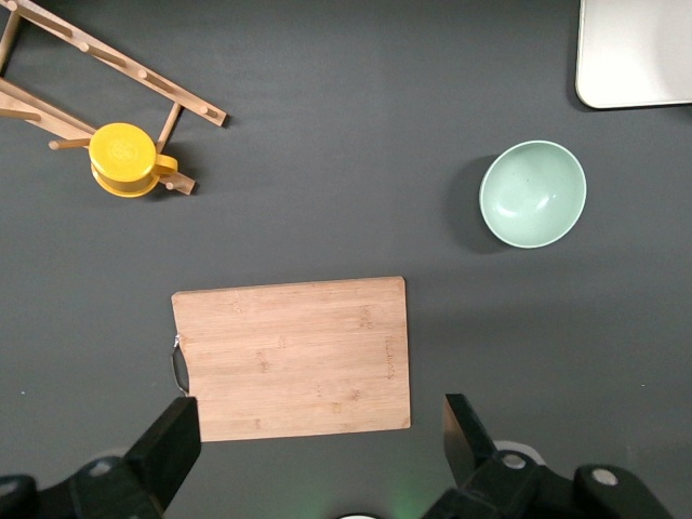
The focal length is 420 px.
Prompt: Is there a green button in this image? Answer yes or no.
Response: no

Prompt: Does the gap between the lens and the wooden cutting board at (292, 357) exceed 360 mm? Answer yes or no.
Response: yes

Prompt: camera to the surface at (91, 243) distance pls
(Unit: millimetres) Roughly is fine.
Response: about 585 mm

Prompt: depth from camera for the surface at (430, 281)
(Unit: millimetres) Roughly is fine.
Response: about 602 mm

